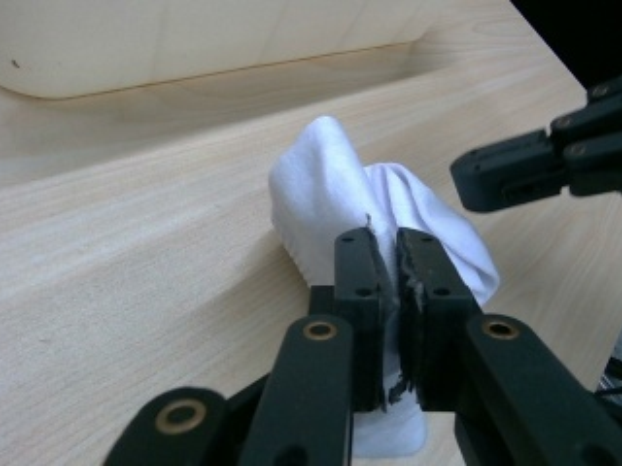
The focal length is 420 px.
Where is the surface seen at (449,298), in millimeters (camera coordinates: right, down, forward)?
(24, 11, 71)

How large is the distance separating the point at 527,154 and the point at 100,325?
0.164m

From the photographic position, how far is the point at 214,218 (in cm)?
17.8

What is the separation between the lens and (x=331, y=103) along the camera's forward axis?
0.796 feet

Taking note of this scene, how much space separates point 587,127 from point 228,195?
149 millimetres

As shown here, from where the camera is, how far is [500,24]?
41.9 cm

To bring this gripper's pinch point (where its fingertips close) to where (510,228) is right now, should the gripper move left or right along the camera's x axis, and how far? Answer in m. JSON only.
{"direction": "right", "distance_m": 0.110}

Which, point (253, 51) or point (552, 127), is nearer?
point (552, 127)

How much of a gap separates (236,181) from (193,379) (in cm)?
8.5

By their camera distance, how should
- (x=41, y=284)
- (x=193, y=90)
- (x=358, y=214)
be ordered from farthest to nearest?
1. (x=193, y=90)
2. (x=41, y=284)
3. (x=358, y=214)

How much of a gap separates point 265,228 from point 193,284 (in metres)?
0.040

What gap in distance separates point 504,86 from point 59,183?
13.48 inches

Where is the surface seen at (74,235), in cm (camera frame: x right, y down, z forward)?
(-8.1, 0.1, 15.3)

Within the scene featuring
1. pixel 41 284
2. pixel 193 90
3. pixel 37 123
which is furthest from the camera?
pixel 193 90

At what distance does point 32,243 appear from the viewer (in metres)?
0.146

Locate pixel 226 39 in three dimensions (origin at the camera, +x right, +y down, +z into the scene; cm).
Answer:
(-3.7, -8.6, 19.0)

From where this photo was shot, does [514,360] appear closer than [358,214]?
Yes

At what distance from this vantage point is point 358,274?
8.2cm

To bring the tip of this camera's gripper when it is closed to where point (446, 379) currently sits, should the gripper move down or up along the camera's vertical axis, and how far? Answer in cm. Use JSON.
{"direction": "down", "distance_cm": 1.9}

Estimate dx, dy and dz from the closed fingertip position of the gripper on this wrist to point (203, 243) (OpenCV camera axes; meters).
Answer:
(-0.062, -0.003, 0.059)

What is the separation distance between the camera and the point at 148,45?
16.8cm

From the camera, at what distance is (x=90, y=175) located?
16.5cm

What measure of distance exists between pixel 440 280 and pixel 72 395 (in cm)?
11.6

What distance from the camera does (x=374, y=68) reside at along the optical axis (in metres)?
0.278

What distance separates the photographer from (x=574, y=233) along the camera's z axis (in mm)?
295

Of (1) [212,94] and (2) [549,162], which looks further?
(1) [212,94]

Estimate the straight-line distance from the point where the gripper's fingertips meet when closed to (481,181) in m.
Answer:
0.075
